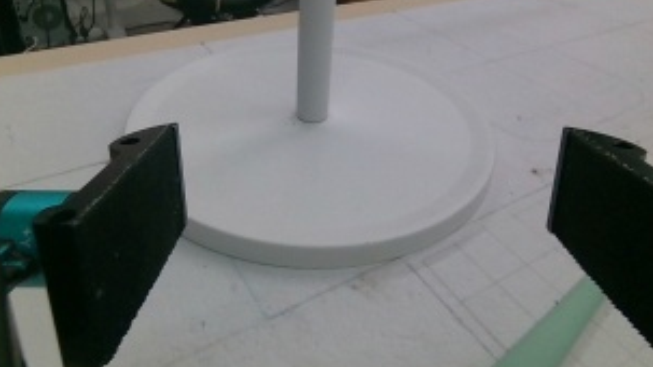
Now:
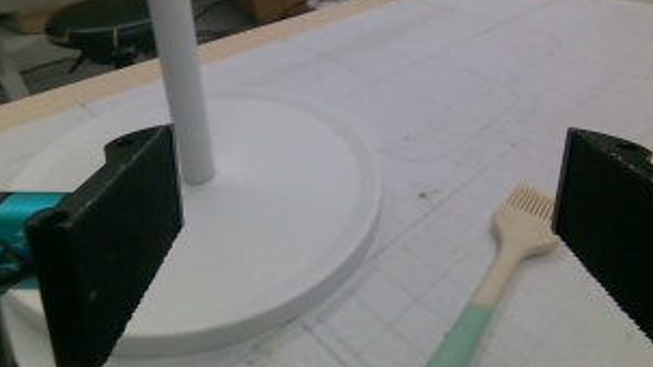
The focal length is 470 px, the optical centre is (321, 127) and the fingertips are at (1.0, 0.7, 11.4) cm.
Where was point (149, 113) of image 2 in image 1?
[263, 57]
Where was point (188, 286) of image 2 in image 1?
[298, 207]
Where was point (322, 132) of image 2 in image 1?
[433, 97]
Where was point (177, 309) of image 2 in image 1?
[287, 225]
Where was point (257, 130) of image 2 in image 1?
[368, 86]
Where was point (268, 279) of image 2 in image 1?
[376, 216]
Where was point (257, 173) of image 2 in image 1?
[368, 123]
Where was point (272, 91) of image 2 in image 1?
[384, 54]
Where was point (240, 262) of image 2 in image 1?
[349, 196]
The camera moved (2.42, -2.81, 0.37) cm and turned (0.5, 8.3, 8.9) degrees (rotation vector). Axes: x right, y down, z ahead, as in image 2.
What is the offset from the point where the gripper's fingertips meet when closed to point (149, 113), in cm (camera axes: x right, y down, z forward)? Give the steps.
Same point in image 1: (263, 57)
Lens distortion: small
Without the rotation = (263, 57) rotated by (-0.5, -8.3, -8.9) degrees = (182, 75)
Parallax in y = 75 − 113 = -38 px
Pixels from centre = 75 − 127 = -52 px
Depth = (focal length × move down − pixels from centre × move ahead) / parallax = (470 × (-2.81) − (-52) × 0.37) / (-38) = (-1320.7 − (-19.24)) / (-38) = -1301.46 / (-38) = 34.2 cm
Right of the camera = (x − centre x) × depth / focal length = (149 − 321) × 34.2 / 470 = -12.5 cm
Down from the camera = (y − centre y) × depth / focal length = (113 − 127) × 34.2 / 470 = -1.0 cm
Offset = (right, down, depth) − fingertips = (-12.5, -1.0, 34.2) − (1.0, 0.7, 11.4) = (-13.5, -1.7, 22.8) cm
Between the fingers? no
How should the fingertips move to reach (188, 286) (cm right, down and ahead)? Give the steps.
Same point in image 1: (298, 207)
Lens distortion: small
Without the rotation = (298, 207) rotated by (-0.5, -8.3, -8.9) degrees = (242, 221)
Parallax in y = 221 − 286 = -65 px
Pixels from centre = 221 − 127 = 94 px
Depth = (focal length × move down − pixels from centre × move ahead) / parallax = (470 × (-2.81) − 94 × 0.37) / (-65) = (-1320.7 − 34.78) / (-65) = -1355.48 / (-65) = 20.9 cm
Right of the camera = (x − centre x) × depth / focal length = (188 − 321) × 20.9 / 470 = -5.9 cm
Down from the camera = (y − centre y) × depth / focal length = (286 − 127) × 20.9 / 470 = 7.1 cm
Offset = (right, down, depth) − fingertips = (-5.9, 7.1, 20.9) − (1.0, 0.7, 11.4) = (-6.9, 6.4, 9.5) cm
Between the fingers? no
